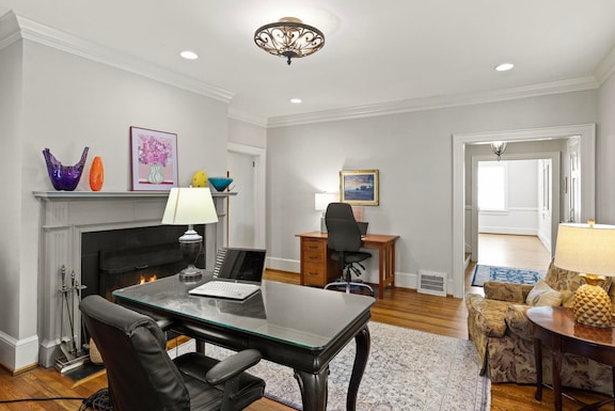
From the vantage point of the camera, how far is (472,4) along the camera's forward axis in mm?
2180

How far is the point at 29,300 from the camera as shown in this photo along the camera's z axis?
254 centimetres

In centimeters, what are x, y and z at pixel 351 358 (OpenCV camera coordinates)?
(36, 122, 272)

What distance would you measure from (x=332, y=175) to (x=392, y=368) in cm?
312

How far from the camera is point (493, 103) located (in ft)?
13.2

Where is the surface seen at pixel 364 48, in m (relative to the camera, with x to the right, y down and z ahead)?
(0.49, -1.35, 2.86)

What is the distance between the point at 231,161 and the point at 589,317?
4658mm

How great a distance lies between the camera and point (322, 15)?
2328 mm

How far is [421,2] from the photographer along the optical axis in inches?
85.0

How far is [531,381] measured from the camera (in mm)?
2335

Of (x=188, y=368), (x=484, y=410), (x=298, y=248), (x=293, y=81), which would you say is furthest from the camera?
(x=298, y=248)

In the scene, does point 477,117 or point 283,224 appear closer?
point 477,117

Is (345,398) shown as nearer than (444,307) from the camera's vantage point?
Yes

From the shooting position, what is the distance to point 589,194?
11.5 feet

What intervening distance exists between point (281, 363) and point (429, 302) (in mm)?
3205

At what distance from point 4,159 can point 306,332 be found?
2.76 meters

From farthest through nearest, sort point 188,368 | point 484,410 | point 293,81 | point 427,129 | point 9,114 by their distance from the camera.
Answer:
point 427,129 → point 293,81 → point 9,114 → point 484,410 → point 188,368

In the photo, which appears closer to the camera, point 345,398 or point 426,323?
point 345,398

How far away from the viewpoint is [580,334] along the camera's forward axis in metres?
1.81

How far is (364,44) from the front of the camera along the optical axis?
2.77m

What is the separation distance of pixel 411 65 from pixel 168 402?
3269 mm

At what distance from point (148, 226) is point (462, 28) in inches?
125

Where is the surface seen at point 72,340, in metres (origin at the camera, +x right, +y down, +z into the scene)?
(-1.83, 1.04, 2.67)
